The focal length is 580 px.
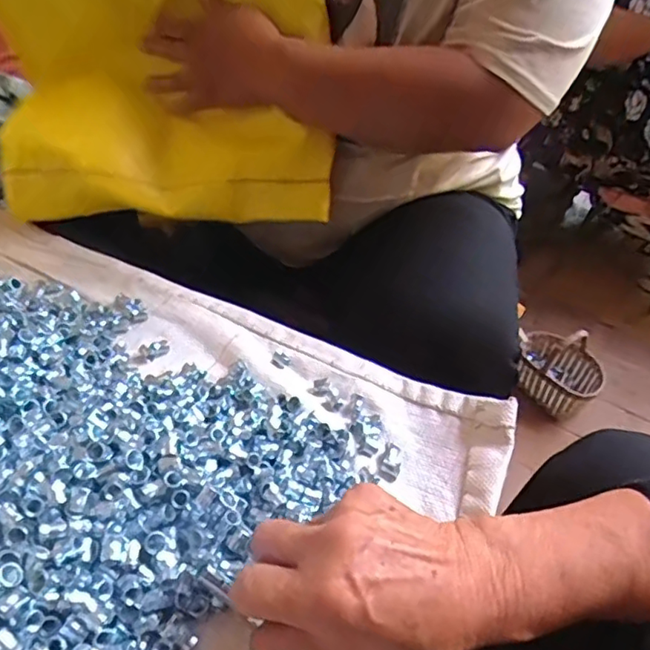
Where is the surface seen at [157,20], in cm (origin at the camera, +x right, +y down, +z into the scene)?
(-17.5, -31.8, 61.1)

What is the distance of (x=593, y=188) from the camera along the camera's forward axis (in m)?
1.241

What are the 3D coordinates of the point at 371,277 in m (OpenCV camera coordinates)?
(0.059, -0.061, 0.749)

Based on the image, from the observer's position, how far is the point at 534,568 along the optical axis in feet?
0.907

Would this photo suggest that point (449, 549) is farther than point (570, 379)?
No

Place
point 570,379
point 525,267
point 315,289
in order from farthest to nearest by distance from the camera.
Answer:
point 525,267, point 570,379, point 315,289

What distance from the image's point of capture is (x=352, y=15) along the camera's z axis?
0.584 m

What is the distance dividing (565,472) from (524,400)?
0.639 metres

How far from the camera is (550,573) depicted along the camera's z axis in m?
0.275

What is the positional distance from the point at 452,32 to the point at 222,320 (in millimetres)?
354

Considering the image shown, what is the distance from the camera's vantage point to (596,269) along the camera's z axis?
1.459m

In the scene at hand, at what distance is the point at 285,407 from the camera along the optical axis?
0.414 meters

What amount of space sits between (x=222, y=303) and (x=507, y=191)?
1.372 ft

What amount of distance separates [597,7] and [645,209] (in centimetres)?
73.8

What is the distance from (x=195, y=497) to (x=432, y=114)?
0.431m

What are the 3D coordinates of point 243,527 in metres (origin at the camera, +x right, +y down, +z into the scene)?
(-0.047, 0.116, 0.335)

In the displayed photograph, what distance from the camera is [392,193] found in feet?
2.138

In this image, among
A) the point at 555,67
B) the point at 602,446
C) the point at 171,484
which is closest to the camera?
the point at 171,484

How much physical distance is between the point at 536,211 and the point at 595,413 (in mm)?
596

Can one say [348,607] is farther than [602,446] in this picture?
No

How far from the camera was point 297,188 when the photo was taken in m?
0.602

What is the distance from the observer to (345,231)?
0.672m

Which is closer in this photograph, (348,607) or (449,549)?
(348,607)
